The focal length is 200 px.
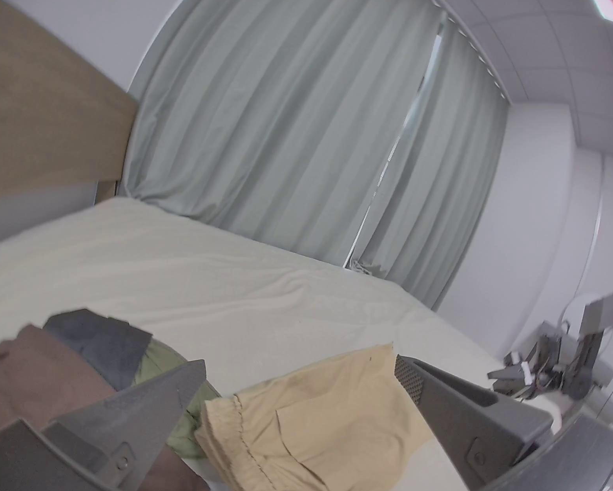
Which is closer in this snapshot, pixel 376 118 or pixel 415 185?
pixel 376 118

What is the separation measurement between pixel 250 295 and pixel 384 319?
522 millimetres

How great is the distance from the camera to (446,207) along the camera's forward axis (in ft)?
5.09

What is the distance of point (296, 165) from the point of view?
1090 mm

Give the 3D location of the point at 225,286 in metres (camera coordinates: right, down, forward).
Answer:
(-0.208, 0.104, 0.496)

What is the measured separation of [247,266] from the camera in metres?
0.70

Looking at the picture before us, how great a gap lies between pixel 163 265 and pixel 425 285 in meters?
1.97

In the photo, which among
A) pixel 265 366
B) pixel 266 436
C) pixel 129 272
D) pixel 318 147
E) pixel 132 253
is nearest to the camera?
pixel 266 436

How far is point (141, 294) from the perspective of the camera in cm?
31.0

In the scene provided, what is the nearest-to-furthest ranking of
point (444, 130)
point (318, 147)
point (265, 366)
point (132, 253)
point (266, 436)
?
point (266, 436), point (265, 366), point (132, 253), point (318, 147), point (444, 130)

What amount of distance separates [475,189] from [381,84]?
1.36 metres

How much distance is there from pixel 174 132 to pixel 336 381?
1150 millimetres

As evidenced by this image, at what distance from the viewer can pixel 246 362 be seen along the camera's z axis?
0.971ft

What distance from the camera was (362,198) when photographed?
4.183ft

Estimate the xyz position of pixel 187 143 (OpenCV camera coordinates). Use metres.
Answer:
(-0.574, -0.507, 0.847)

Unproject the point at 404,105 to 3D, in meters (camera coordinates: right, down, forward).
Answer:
(0.666, -0.953, 1.166)

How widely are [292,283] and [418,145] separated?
4.307 feet

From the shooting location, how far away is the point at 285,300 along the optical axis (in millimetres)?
570

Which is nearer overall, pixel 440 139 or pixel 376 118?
pixel 376 118

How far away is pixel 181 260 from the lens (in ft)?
1.68

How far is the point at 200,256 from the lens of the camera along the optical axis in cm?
59.5

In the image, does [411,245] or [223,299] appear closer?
[223,299]

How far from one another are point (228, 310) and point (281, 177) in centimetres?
85.0
